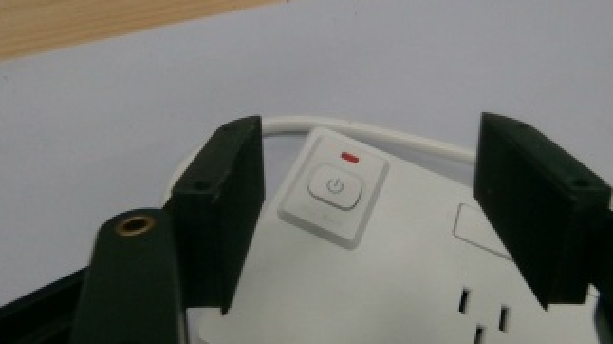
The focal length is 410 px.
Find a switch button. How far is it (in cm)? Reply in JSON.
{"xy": [334, 185], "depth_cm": 14.3}
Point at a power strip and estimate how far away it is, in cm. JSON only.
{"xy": [380, 268], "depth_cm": 12.9}
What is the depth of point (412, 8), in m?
0.26
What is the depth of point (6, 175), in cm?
16.0
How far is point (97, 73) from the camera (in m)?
0.20
